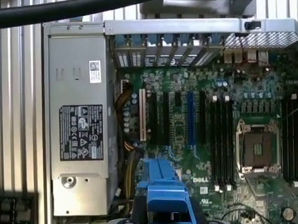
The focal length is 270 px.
### Find the depth of pixel column 63, row 156. Answer in mm. Use a full sentence.
Pixel column 63, row 156 appears at a camera distance of 310mm.

### How much distance separates the camera from the motherboard located at column 228, row 140 (mm)? Use a full sentence.
The distance from the camera to the motherboard located at column 228, row 140 comes out to 466mm.

### Depth reading at pixel column 77, row 31 (mm)? Use a full sentence.
From the lens, pixel column 77, row 31 is about 318mm away.

### I'm trying to figure out if pixel column 294, row 157 or pixel column 60, row 154 is closer to the camera. Which? Use a full sentence.
Between pixel column 294, row 157 and pixel column 60, row 154, the one closer to the camera is pixel column 60, row 154.

### From this vantage point, how far off is pixel column 268, row 47 (mm)? Use a full sentence.
The range from the camera to pixel column 268, row 47 is 431mm.

### Range to pixel column 101, row 151 (mm)? Use a full sentence.
The estimated depth of pixel column 101, row 151 from the camera is 313mm.

